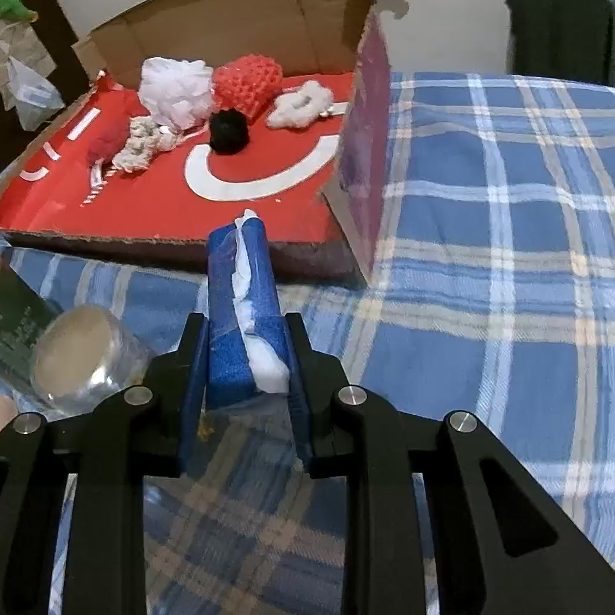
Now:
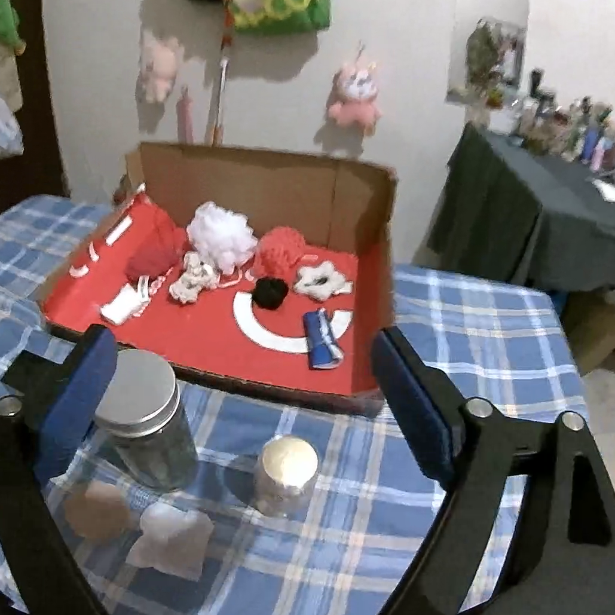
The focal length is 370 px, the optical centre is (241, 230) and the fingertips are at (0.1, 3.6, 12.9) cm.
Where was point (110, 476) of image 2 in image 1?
[9, 387]
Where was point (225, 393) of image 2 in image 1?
[136, 268]
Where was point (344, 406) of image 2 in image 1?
[300, 269]
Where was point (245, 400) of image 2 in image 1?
[159, 273]
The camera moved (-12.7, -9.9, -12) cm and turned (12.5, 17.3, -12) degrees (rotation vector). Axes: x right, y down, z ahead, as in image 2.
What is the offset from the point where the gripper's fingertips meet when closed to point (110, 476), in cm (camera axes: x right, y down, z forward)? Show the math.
Match in image 1: (9, 387)
Lens distortion: too large to triangulate
Depth ~ 24.4 cm
Right of the camera ~ -10.9 cm
Down from the camera ~ 20.5 cm
From the fingertips = (right, down, depth) - fingertips = (-10.9, 20.5, 24.4) - (0.1, 3.6, 12.9) = (-11.0, 16.9, 11.5) cm
If I closed now, would that point be between the fingertips? no
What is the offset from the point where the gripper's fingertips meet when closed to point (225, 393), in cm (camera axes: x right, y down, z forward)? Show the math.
Match in image 1: (136, 268)
Lens distortion: small
Corrected for the turn = (136, 268) rotated by (-12.5, -17.3, 12) degrees = (-25, 324)
Shift in x = -25 - 225 = -250 px
Pixels from centre = -25 - 241 = -266 px
Depth = (focal length * move right - pixels from centre * move ahead) / shift = (370 * (-12.7) - (-266) * (-12)) / (-250) = (-4699 - 3192) / (-250) = -7891 / (-250) = 31.6 cm
Right of the camera ~ -1.5 cm
Down from the camera ~ 15.0 cm
From the fingertips = (right, down, depth) - fingertips = (-1.5, 15.0, 31.6) - (0.1, 3.6, 12.9) = (-1.6, 11.4, 18.7) cm
If I closed now, would that point be between the fingertips? no
